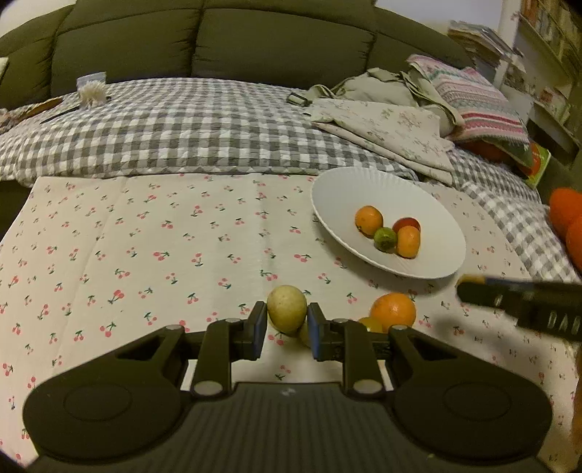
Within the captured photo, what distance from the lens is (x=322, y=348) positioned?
3.96 inches

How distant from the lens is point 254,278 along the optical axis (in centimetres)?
26.1

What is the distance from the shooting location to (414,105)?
0.604 metres

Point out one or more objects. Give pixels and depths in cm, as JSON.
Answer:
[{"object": "dark green sofa", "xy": [218, 39], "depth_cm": 67.0}, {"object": "large orange", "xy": [393, 311], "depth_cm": 22.0}, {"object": "cherry-print cloth", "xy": [145, 255], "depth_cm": 26.1}, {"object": "pale yellow-green round fruit", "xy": [287, 308], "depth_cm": 14.1}, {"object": "grey checked blanket", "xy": [189, 134], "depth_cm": 37.4}]

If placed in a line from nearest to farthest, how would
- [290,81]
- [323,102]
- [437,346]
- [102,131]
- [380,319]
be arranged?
[437,346], [380,319], [102,131], [323,102], [290,81]

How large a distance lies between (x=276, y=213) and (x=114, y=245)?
0.667 feet

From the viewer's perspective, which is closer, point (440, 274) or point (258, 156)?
point (440, 274)

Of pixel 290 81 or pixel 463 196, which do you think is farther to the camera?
pixel 290 81

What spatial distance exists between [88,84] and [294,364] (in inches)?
25.80

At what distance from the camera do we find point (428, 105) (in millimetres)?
541

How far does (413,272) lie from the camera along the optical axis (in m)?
0.261

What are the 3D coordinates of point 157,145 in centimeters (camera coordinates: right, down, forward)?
(-19.7, -15.0, 35.7)

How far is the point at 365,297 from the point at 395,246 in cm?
7.6

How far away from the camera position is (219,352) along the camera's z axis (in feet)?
0.259

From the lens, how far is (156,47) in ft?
2.057

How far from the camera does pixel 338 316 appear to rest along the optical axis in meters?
0.245

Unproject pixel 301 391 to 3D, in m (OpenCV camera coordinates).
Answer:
(0.003, 0.037, 0.061)

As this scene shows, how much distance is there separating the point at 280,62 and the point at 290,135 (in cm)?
49.0
